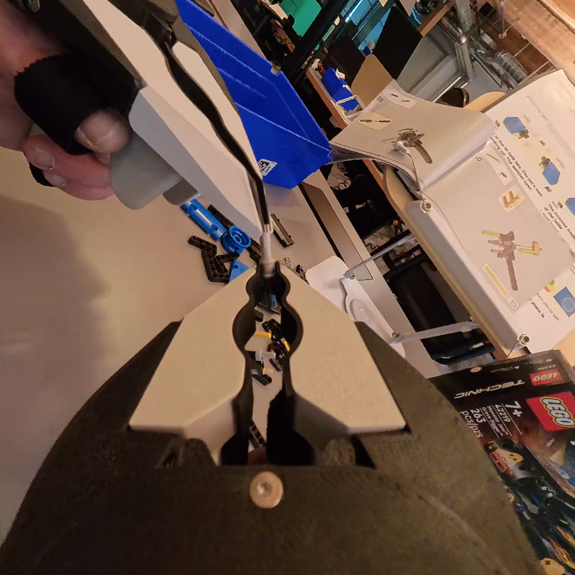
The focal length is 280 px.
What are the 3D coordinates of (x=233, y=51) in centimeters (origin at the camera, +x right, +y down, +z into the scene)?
(-9.3, -38.7, 46.9)

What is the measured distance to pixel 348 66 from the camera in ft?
8.732

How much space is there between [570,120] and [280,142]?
407mm

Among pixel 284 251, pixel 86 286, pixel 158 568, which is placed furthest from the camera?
pixel 284 251

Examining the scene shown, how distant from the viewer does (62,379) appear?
162 mm

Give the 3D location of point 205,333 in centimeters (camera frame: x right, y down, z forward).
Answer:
(-2.6, 1.5, 8.7)

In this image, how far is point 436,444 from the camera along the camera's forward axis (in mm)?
62

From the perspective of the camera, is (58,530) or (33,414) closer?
(58,530)

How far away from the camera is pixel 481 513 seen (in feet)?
0.169

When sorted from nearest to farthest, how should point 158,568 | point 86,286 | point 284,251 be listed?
point 158,568 → point 86,286 → point 284,251

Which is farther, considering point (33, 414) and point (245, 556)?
point (33, 414)

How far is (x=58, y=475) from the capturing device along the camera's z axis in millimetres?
50

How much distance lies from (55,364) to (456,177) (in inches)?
17.27

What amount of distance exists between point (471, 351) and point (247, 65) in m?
1.433

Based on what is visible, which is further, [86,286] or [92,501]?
[86,286]

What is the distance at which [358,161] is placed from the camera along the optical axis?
6.199ft

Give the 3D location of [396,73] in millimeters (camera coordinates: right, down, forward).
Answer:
(634, -1273, 1766)

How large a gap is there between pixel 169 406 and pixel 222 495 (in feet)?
0.085

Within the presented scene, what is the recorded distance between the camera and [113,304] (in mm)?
208

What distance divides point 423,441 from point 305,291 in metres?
0.062

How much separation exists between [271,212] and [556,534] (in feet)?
1.564

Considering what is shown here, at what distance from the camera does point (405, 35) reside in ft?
5.380

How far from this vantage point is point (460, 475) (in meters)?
0.057
